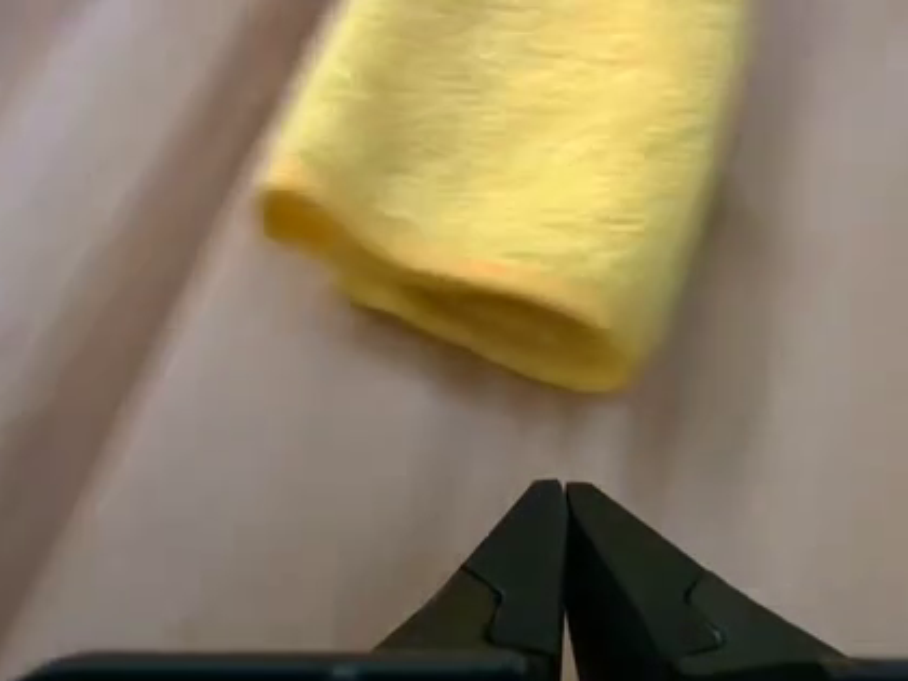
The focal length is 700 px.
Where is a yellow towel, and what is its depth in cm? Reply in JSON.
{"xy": [489, 169], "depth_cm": 12.5}
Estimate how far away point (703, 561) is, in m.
0.141
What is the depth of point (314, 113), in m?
0.116
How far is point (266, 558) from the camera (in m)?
0.122
